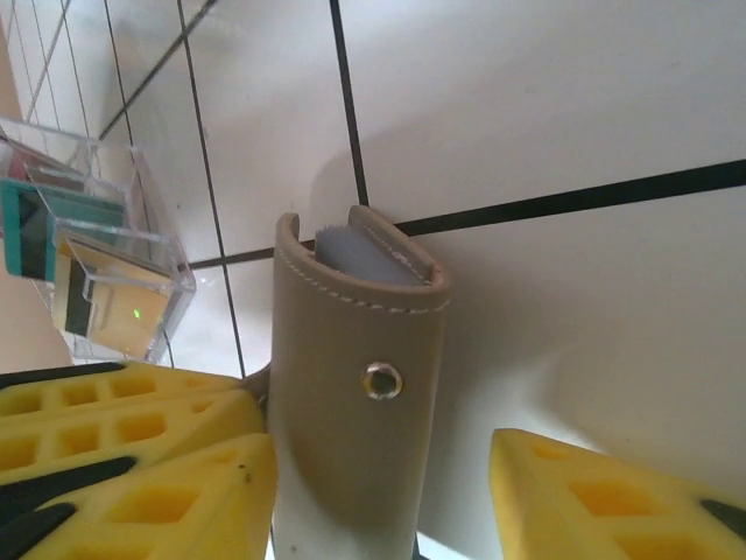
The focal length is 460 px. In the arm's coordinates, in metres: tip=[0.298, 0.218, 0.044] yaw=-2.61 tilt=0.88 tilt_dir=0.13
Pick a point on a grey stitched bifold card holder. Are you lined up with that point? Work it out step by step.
Grey stitched bifold card holder: at (356, 331)
Where the gripper would land if lowered straight down: (382, 454)
Error right in the image ≈ 0.004 m
Error up in the image ≈ 0.028 m
Image right, in the arm's axes = (cos(yaw), sin(yaw)) = (cos(-2.61), sin(-2.61)) = (-0.862, -0.507)
Image up, in the arm's axes = (-sin(yaw), cos(yaw)) = (0.507, -0.862)
Move = error right × image right + error up × image up = 0.004 × (-0.862, -0.507) + 0.028 × (0.507, -0.862) = (0.011, -0.026) m
New position = tip + move = (0.298, 0.218) + (0.011, -0.026) = (0.309, 0.192) m
Length of the move = √(0.011² + (-0.026)²) = 0.028 m
Lined up (within 0.02 m)? 0.028 ≥ 0.02, so no
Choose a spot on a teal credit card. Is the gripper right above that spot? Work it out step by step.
Teal credit card: at (27, 216)
Where the gripper would land if lowered straight down: (382, 454)
Error right in the image ≈ -0.235 m
Error up in the image ≈ 0.050 m
Image right, in the arm's axes = (cos(yaw), sin(yaw)) = (cos(-2.61), sin(-2.61)) = (-0.862, -0.507)
Image up, in the arm's axes = (-sin(yaw), cos(yaw)) = (0.507, -0.862)
Move = error right × image right + error up × image up = -0.235 × (-0.862, -0.507) + 0.050 × (0.507, -0.862) = (0.228, 0.076) m
New position = tip + move = (0.298, 0.218) + (0.228, 0.076) = (0.526, 0.294) m
Length of the move = √(0.228² + 0.076²) = 0.240 m
Lined up (within 0.02 m)? 0.240 ≥ 0.02, so no
